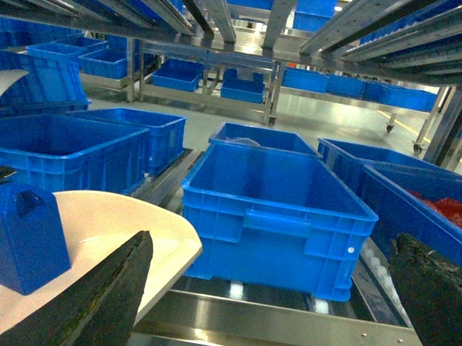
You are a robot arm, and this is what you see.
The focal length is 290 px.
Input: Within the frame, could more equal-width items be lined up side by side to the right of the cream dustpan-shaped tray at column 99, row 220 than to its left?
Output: yes
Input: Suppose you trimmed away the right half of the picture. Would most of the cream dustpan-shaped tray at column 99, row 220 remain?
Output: yes
